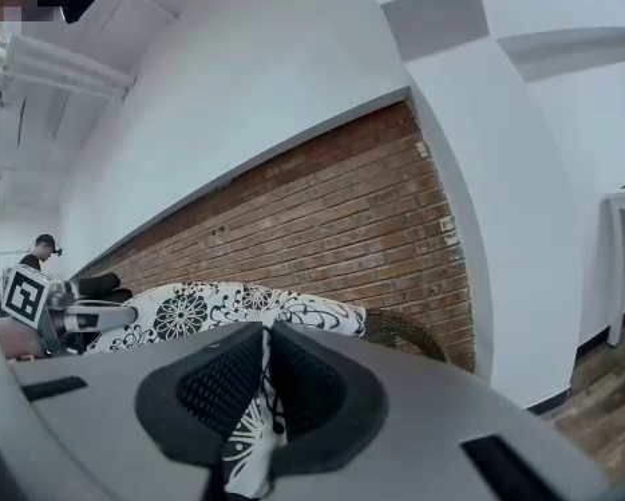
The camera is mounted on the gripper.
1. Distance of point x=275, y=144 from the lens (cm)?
76.2 centimetres
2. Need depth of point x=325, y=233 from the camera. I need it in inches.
35.8 inches
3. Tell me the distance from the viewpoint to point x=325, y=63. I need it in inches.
25.2 inches
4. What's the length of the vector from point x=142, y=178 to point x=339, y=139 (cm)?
134.3 centimetres
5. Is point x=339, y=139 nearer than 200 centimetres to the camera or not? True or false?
true
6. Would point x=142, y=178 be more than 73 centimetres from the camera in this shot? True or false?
true
